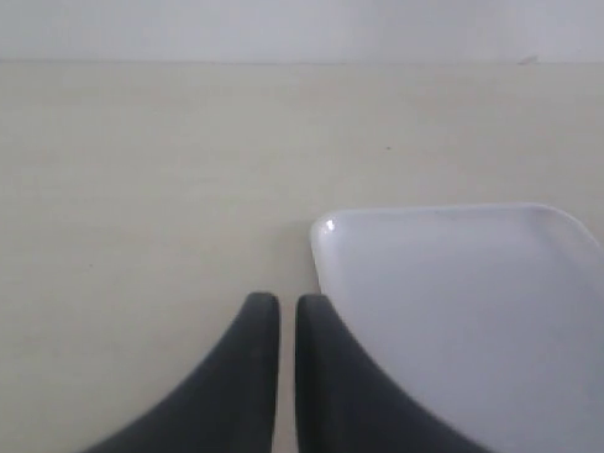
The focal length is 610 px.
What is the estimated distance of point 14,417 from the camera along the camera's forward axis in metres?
0.312

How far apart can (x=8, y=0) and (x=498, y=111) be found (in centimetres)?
52.6

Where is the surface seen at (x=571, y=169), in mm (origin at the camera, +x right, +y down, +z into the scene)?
(230, -49, 524)

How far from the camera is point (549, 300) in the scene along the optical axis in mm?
392

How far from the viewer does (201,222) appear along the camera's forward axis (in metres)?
0.447

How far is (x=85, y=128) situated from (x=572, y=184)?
1.408ft

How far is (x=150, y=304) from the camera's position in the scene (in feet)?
1.242

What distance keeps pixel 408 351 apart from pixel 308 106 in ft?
1.065

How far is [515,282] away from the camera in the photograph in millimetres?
405

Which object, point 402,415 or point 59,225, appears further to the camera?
point 59,225

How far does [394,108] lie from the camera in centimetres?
61.4

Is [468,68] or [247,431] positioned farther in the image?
[468,68]

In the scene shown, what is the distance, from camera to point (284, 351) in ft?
0.373

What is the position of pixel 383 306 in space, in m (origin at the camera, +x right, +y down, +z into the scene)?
(0.051, 0.050, 0.384)

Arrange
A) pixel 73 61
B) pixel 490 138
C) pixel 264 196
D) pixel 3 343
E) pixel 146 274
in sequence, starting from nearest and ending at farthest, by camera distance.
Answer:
pixel 3 343 → pixel 146 274 → pixel 264 196 → pixel 490 138 → pixel 73 61

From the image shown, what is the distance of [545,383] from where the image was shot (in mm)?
340

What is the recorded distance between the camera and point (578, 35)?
701 millimetres

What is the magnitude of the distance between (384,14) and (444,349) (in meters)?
0.440

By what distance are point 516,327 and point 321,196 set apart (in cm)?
17.8

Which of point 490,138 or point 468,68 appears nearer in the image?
point 490,138

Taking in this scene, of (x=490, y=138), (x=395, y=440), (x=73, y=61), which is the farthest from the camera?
(x=73, y=61)

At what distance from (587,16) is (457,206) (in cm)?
37.3

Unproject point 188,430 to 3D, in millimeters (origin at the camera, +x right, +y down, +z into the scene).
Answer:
(-13, 22, 69)
